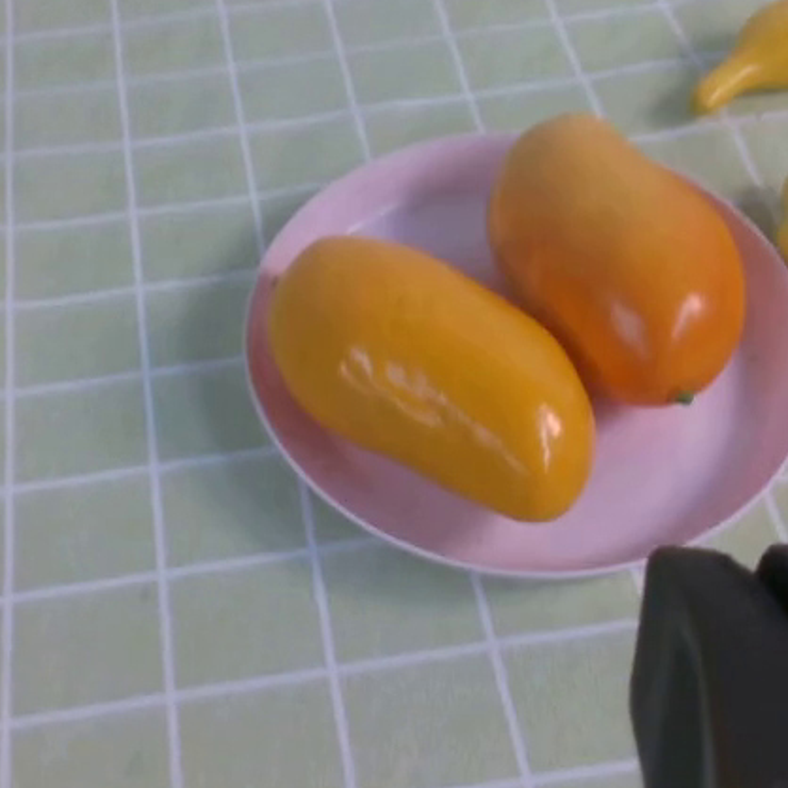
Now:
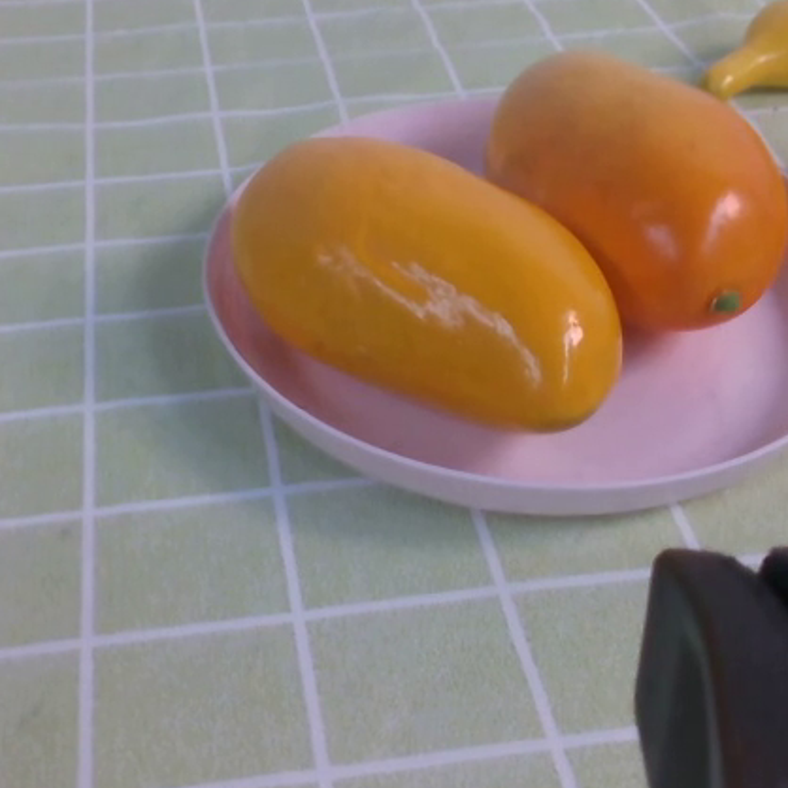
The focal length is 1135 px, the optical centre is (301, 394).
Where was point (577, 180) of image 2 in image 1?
[562, 281]
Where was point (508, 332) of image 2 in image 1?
[498, 451]
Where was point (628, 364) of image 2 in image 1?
[605, 420]
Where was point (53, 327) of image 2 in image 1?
[115, 382]
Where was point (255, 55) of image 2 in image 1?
[274, 49]
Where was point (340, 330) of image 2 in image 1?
[360, 433]
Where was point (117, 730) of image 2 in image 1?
[200, 772]
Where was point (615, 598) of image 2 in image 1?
[581, 651]
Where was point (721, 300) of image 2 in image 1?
[679, 396]
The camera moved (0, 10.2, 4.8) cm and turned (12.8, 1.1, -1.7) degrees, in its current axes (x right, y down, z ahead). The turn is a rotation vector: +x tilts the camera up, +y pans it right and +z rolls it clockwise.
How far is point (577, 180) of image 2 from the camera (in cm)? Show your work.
Match in image 1: (562, 281)
Lens distortion: small
Without the rotation = (562, 281) rotated by (-12.8, -1.1, 1.7) degrees = (539, 543)
Shift in y = 543 - 180 = 363 px
Pixels from centre = 543 - 394 = 149 px
Depth = (focal length * move down - pixels from centre * move ahead) / shift = (1135 * 10.2 - 149 * 4.8) / 363 = (11577 - 715.2) / 363 = 10861.8 / 363 = 29.9 cm
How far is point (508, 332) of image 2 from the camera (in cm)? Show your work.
Match in image 1: (498, 451)
Lens distortion: small
Without the rotation = (498, 451) rotated by (-12.8, -1.1, 1.7) degrees = (477, 718)
Shift in y = 718 - 332 = 386 px
Pixels from centre = 718 - 394 = 324 px
Depth = (focal length * move down - pixels from centre * move ahead) / shift = (1135 * 10.2 - 324 * 4.8) / 386 = (11577 - 1555.2) / 386 = 10021.8 / 386 = 26.0 cm
